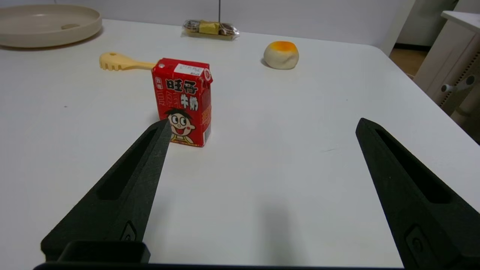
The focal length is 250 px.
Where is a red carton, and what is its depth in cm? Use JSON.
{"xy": [182, 77], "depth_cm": 22.1}
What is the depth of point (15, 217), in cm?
19.4
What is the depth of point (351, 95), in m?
0.402
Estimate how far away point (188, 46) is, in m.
0.510
